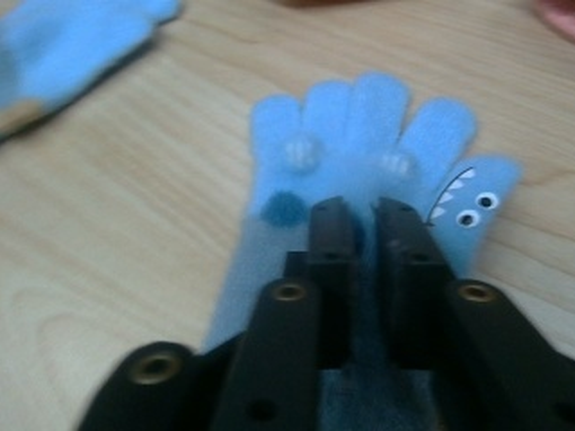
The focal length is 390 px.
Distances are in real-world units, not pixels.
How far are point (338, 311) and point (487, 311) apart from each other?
2.6cm

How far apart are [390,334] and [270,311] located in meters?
0.03

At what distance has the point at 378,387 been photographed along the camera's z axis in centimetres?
7.8

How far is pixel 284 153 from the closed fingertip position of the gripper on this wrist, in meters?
0.03

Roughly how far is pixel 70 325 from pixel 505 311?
0.12 metres

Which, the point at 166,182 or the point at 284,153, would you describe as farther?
the point at 166,182

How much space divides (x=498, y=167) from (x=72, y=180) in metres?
0.15

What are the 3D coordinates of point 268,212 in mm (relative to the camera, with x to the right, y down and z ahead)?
(-5, -1, 107)

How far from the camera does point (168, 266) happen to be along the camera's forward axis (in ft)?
0.41

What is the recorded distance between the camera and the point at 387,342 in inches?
3.05

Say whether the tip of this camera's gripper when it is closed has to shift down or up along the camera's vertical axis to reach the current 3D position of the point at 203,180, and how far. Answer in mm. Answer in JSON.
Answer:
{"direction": "up", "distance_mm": 19}

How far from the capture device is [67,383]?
111 millimetres

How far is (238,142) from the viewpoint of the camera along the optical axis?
0.475 feet

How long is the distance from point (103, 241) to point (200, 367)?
0.09 meters

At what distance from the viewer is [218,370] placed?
61mm

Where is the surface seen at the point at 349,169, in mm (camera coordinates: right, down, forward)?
(18, -13, 109)

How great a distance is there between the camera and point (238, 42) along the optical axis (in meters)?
0.18

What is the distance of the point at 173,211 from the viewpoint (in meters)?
0.13

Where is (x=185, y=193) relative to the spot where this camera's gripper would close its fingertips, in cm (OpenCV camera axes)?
(-5.3, -1.4, 2.6)

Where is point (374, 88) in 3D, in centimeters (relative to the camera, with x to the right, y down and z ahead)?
(2.9, -4.2, 12.8)

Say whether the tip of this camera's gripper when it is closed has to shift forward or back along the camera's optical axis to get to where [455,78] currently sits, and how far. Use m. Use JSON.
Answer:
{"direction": "forward", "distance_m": 0.033}

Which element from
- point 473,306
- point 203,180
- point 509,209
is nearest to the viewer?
point 473,306

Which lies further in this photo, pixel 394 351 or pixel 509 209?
pixel 509 209

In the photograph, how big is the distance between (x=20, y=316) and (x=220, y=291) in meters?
0.06

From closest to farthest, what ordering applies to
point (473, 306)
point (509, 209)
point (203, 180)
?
point (473, 306), point (509, 209), point (203, 180)

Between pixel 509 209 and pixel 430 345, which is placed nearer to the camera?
pixel 430 345

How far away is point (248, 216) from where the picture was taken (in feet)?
0.39
